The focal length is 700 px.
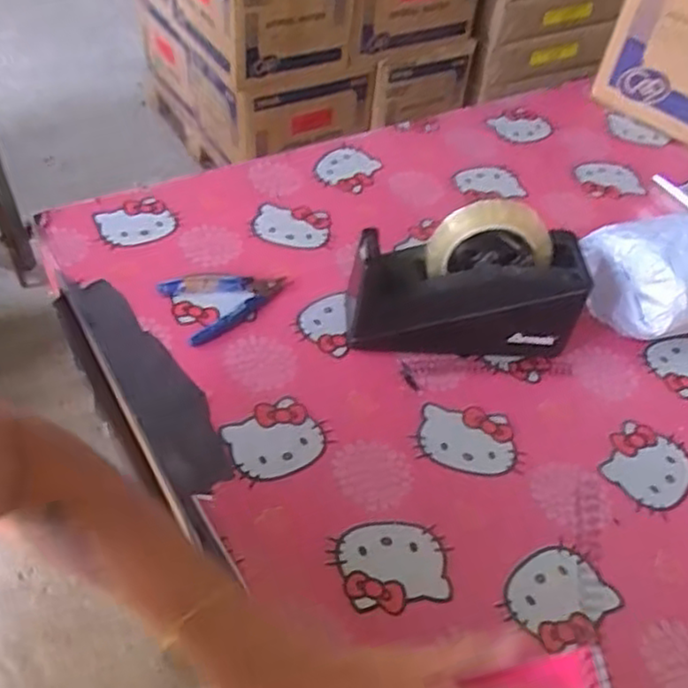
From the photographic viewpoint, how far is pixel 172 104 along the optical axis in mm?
2575

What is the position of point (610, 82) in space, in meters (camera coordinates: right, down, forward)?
(0.365, -0.349, 1.038)

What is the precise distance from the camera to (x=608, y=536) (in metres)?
0.542

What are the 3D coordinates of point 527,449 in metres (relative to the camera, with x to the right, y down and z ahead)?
(0.155, 0.093, 0.595)

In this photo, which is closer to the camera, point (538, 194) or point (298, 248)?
point (298, 248)

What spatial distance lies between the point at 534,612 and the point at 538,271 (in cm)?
28.7

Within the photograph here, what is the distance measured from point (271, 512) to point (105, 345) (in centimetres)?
24.1

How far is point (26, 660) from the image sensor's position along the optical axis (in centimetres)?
126.9

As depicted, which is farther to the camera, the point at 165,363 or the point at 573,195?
the point at 573,195

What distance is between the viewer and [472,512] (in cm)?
54.5

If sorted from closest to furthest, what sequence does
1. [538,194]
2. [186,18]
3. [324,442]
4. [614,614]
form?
[614,614] < [324,442] < [538,194] < [186,18]

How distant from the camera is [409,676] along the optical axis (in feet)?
1.114

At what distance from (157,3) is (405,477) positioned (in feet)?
7.172

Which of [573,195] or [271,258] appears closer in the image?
[271,258]

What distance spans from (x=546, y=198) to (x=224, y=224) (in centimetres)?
39.2

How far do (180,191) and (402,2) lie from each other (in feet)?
5.356

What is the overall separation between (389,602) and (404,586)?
0.017 metres

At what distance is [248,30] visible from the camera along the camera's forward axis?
78.29 inches

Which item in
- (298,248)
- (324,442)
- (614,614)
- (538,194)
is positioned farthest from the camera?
(538,194)

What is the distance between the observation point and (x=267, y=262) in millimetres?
737

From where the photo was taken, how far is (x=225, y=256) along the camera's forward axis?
739 millimetres

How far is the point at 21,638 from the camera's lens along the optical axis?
1301mm

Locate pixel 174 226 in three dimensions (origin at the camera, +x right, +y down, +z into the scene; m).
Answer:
(-0.180, -0.117, 0.764)
